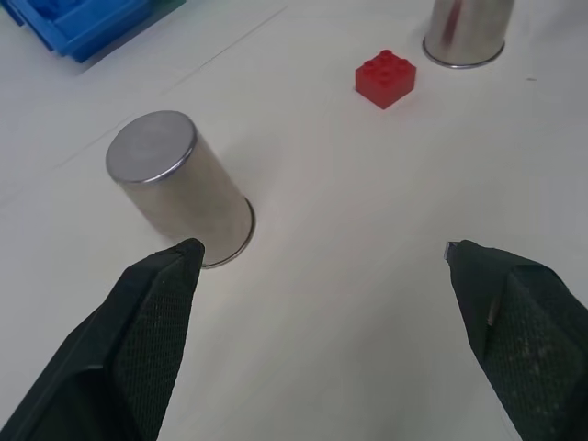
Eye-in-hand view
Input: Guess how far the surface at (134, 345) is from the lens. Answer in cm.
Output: I'd estimate 6.2 centimetres.
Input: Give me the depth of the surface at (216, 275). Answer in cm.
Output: 22.5 centimetres from the camera.
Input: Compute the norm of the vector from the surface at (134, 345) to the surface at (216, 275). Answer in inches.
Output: Around 6.5 inches, point to point.
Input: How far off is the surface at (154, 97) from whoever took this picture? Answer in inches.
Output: 13.0 inches.
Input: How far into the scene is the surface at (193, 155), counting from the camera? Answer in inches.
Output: Close to 7.0 inches.
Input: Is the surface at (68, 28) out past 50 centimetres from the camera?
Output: no
